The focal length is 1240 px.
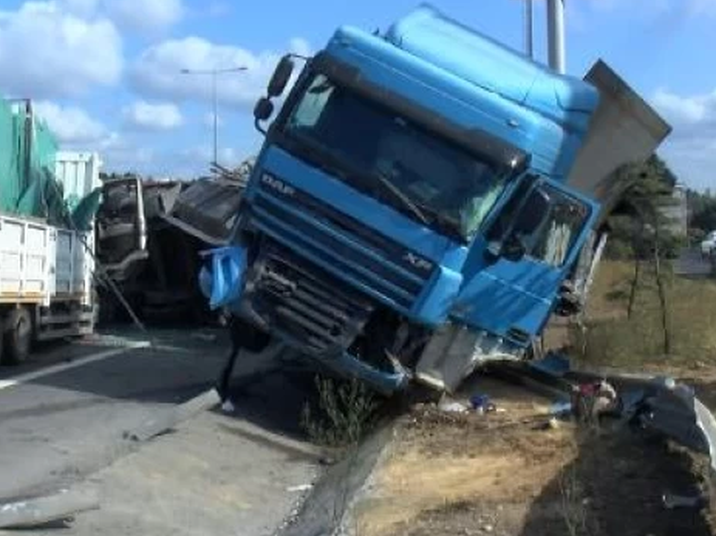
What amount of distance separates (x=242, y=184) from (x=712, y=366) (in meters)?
8.15

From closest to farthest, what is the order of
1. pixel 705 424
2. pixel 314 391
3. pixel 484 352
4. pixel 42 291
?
1. pixel 705 424
2. pixel 484 352
3. pixel 314 391
4. pixel 42 291

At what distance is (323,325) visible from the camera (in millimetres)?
11295

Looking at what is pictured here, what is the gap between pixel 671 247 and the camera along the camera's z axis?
2123 cm

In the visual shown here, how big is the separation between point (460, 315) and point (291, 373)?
150 inches

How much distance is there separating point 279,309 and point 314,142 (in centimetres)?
157

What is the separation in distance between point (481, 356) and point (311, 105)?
9.44ft

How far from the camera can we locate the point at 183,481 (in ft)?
30.5

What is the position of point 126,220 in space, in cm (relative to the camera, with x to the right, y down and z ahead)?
(-416, -86, 2202)

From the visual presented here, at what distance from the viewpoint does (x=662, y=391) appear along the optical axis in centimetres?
995

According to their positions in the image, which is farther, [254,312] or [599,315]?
[599,315]

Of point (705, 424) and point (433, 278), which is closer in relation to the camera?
point (705, 424)

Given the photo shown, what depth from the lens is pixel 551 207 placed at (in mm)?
11340

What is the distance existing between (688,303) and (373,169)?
14.6 m

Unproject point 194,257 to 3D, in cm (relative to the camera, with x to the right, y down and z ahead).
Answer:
(-301, -20, 2260)

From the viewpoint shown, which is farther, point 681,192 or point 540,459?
point 681,192

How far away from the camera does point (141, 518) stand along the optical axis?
7991mm

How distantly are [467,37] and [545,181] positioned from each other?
2257 mm

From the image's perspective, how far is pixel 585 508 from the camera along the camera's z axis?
7.70 meters

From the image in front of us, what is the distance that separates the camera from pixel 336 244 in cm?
1119

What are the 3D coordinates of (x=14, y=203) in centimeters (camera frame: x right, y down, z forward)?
(-471, -89, 1678)

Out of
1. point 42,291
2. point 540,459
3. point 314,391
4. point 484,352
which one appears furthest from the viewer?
point 42,291

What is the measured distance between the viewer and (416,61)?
37.9ft
